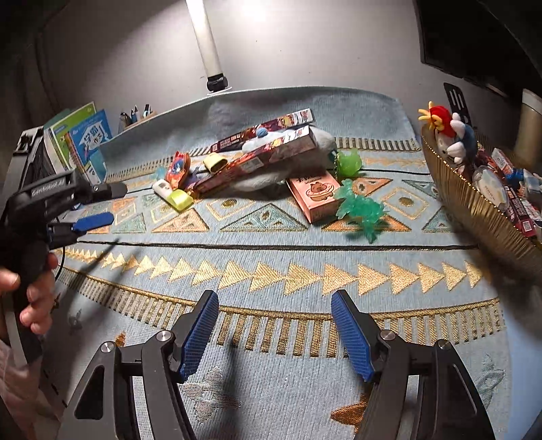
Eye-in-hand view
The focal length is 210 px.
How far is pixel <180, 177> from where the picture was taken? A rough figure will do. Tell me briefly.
Looking through the camera, pixel <180, 177> is about 0.26 meters away.
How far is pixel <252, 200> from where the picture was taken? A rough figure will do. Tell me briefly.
Looking through the camera, pixel <252, 200> is about 0.23 meters away.
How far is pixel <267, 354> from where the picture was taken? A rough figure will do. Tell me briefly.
Looking through the camera, pixel <267, 354> is about 0.12 meters away.
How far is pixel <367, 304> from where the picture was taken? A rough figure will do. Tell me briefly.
Looking through the camera, pixel <367, 304> is about 0.13 meters away.
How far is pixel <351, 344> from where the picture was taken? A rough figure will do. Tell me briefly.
Looking through the camera, pixel <351, 344> is about 0.09 meters away.
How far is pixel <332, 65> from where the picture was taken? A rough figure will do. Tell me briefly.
Looking through the camera, pixel <332, 65> is about 0.27 meters away.
